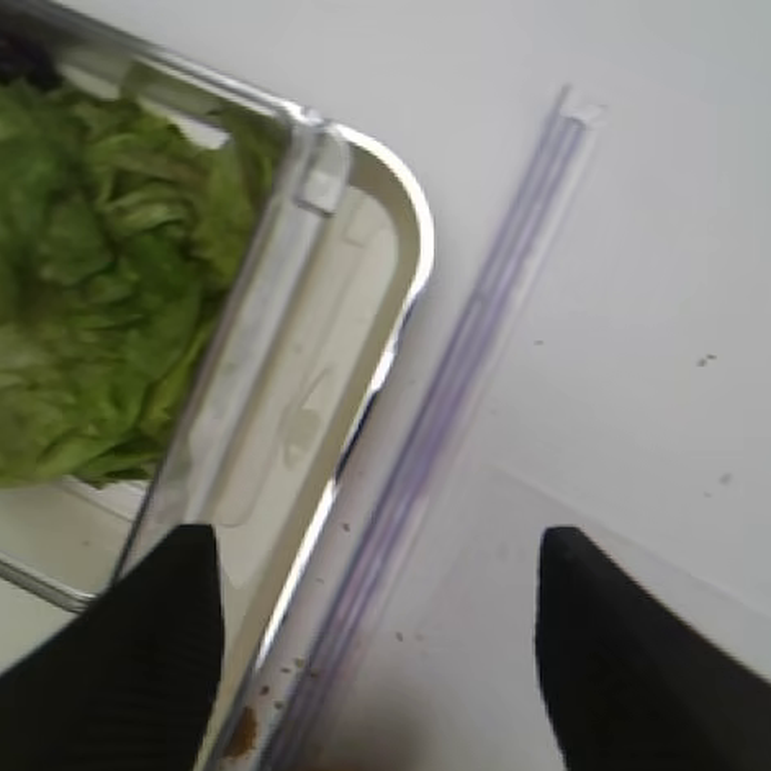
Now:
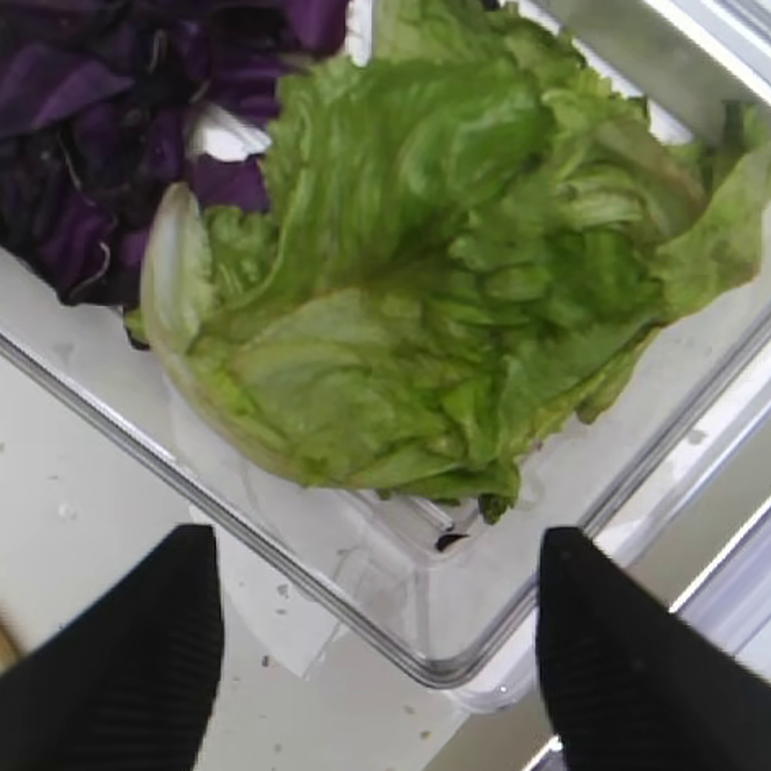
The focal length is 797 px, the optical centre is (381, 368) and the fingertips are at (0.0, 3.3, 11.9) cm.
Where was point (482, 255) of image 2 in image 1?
[67, 273]
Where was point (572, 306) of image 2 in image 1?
[155, 295]
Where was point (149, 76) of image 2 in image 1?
out of view
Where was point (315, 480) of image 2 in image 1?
[0, 480]
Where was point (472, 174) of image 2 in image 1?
[33, 215]
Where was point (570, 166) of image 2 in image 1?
[106, 191]
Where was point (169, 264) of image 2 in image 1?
out of view
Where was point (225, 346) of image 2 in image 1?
out of view
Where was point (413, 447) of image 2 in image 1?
[76, 437]
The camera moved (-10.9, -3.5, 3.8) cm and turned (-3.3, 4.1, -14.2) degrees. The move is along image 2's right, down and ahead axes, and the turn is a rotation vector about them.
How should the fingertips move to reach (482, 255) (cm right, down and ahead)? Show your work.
In image 1: (67, 273)
Lens distortion: small
Without the rotation = (67, 273) rotated by (3.3, -4.1, 14.2) degrees = (36, 138)
Shift in x = 36 - 482 = -446 px
Pixels from centre = 36 - 381 = -345 px
Depth = (focal length × move right - pixels from centre × move ahead) / shift = (797 × (-10.9) - (-345) × 3.8) / (-446) = (-8687.3 - (-1311)) / (-446) = -7376.3 / (-446) = 16.5 cm
Right of the camera = (x - centre x) × depth / focal length = (482 - 381) × 16.5 / 797 = 2.1 cm
Down from the camera = (y - centre y) × depth / focal length = (255 - 368) × 16.5 / 797 = -2.3 cm
Offset = (right, down, depth) - fingertips = (2.1, -2.3, 16.5) - (0.0, 3.3, 11.9) = (2.1, -5.6, 4.6) cm
Between the fingers? no
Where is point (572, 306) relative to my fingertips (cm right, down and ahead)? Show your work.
In image 1: (155, 295)
Lens distortion: small
Without the rotation = (155, 295) rotated by (3.3, -4.1, 14.2) degrees = (122, 184)
Shift in x = 122 - 572 = -450 px
Pixels from centre = 122 - 381 = -259 px
Depth = (focal length × move right - pixels from centre × move ahead) / shift = (797 × (-10.9) - (-259) × 3.8) / (-450) = (-8687.3 - (-984.2)) / (-450) = -7703.1 / (-450) = 17.1 cm
Right of the camera = (x - centre x) × depth / focal length = (572 - 381) × 17.1 / 797 = 4.1 cm
Down from the camera = (y - centre y) × depth / focal length = (306 - 368) × 17.1 / 797 = -1.3 cm
Offset = (right, down, depth) - fingertips = (4.1, -1.3, 17.1) - (0.0, 3.3, 11.9) = (4.1, -4.6, 5.2) cm
Between the fingers? no
